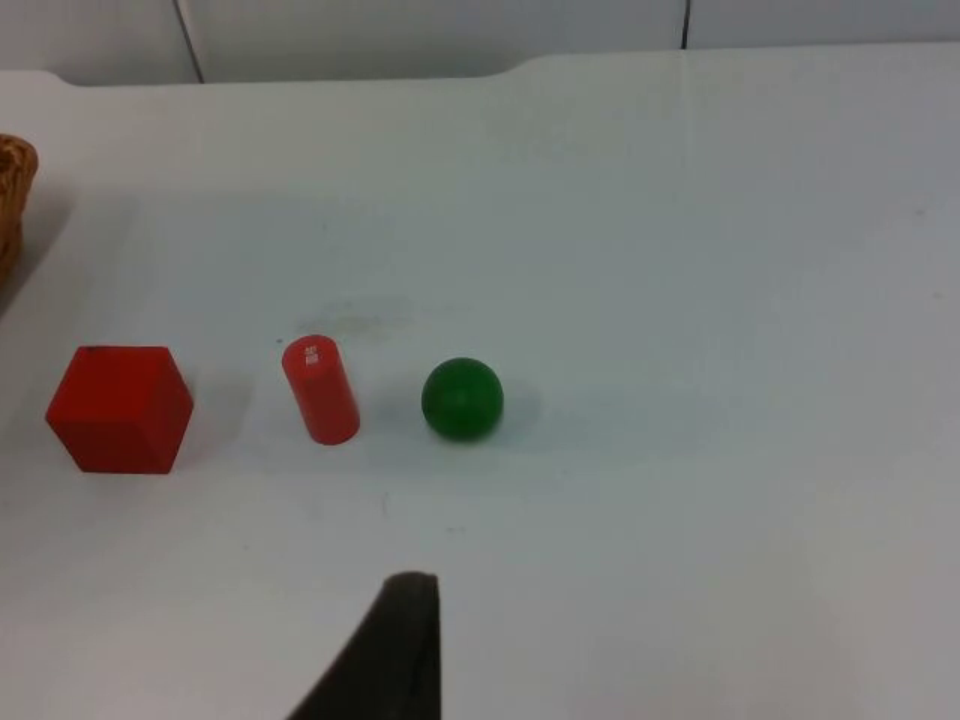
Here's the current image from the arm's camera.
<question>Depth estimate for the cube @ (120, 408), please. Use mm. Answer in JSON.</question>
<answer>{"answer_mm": 455}</answer>
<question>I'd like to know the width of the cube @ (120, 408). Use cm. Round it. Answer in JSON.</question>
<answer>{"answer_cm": 7}</answer>
